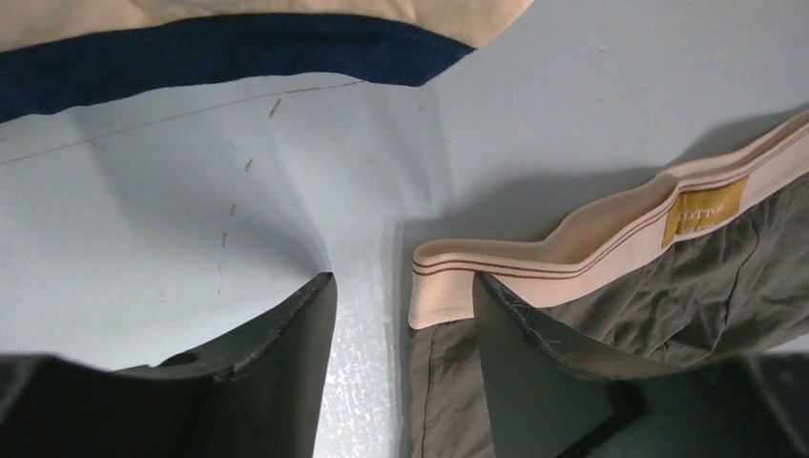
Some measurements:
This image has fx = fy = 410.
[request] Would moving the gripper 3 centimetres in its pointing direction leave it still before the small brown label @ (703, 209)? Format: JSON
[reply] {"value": true}
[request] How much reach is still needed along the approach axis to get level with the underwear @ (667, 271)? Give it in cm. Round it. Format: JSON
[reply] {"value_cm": 5}
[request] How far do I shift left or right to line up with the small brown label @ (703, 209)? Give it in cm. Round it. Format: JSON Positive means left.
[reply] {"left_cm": -15}
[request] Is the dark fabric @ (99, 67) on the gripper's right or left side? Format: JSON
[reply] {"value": "left"}
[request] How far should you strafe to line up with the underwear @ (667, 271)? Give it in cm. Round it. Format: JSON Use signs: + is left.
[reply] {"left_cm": -15}
